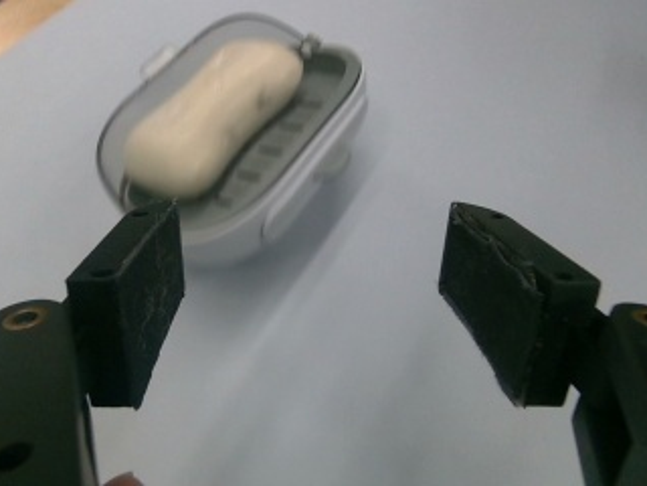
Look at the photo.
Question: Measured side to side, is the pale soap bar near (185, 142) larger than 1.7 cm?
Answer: Yes.

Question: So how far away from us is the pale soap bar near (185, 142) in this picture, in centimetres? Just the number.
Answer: 17.0

